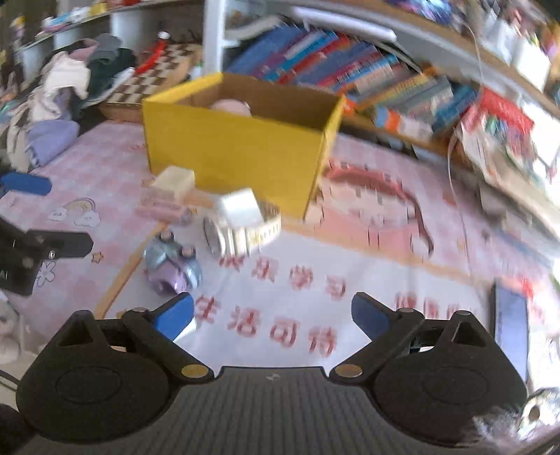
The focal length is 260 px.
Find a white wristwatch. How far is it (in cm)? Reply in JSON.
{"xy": [226, 240], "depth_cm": 23.8}
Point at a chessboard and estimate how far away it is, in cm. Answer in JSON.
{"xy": [139, 87], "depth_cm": 47.0}
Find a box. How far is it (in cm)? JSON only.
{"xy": [275, 152], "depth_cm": 26.8}
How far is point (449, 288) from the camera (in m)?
0.271
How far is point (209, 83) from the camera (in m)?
0.394
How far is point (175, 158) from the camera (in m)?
0.320
